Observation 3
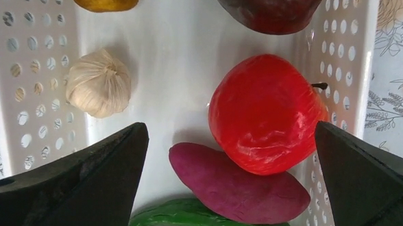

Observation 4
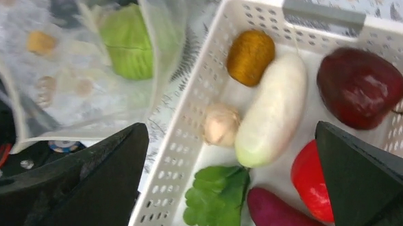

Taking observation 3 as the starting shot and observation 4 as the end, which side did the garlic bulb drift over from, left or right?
left
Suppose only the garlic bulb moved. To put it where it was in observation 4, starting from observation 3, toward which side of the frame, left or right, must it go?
right
